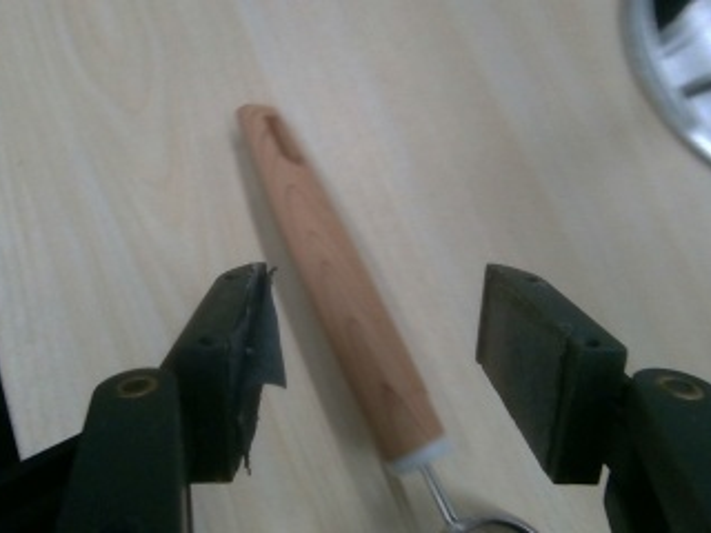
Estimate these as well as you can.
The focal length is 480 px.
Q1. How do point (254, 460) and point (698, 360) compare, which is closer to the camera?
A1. point (254, 460)

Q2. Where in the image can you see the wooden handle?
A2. (338, 278)

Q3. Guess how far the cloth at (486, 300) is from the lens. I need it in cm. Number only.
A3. not in frame

